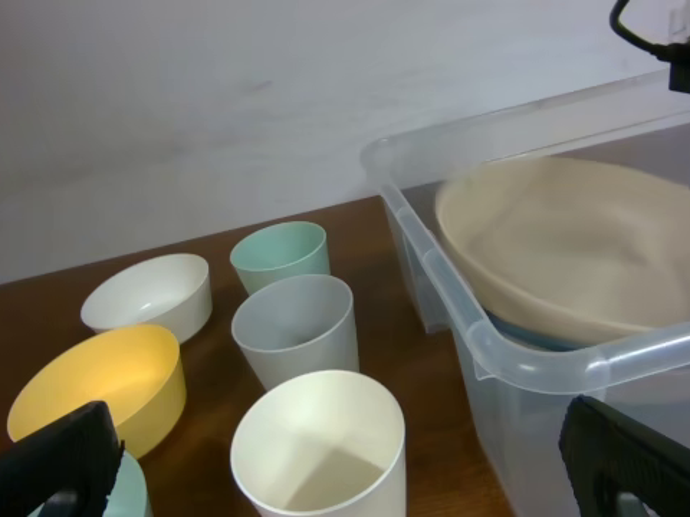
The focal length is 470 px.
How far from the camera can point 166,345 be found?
0.366 meters

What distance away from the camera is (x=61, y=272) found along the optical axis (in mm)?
628

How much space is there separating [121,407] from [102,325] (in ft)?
0.306

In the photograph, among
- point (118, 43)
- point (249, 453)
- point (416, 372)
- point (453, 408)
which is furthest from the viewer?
point (118, 43)

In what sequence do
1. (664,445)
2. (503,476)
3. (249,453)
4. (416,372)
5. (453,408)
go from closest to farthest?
(664,445), (249,453), (503,476), (453,408), (416,372)

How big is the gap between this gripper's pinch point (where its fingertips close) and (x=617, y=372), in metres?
0.092

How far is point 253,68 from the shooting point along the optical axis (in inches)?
21.35

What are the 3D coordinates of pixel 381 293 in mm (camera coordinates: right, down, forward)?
(34, 32, 430)

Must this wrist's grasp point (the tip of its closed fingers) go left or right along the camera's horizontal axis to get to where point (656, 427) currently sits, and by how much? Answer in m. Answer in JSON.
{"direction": "right", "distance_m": 0.117}

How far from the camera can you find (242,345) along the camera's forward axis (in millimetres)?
271

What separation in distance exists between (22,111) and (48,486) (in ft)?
1.996

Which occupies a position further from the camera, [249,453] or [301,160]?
[301,160]

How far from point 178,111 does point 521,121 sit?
392mm

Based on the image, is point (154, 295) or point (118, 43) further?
point (118, 43)

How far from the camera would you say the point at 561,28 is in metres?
0.553

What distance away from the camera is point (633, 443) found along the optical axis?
7.4cm

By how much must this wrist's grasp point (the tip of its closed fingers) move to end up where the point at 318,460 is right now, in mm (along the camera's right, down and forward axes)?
(-13, 74, 153)

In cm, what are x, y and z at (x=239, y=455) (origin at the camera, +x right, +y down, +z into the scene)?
(-4.7, 8.8, 20.7)

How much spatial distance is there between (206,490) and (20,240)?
0.502 metres

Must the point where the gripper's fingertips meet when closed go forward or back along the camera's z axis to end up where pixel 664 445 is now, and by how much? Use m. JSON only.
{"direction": "back", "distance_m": 0.025}

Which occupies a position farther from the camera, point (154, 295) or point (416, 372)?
point (154, 295)

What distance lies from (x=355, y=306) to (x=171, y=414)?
0.175 meters

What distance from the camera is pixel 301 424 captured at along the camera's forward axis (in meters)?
0.241

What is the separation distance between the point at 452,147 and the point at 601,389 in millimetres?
269

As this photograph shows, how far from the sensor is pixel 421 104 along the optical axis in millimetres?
580

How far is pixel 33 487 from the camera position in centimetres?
7.0

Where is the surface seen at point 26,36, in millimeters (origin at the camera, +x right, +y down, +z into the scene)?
(-349, -243, 506)
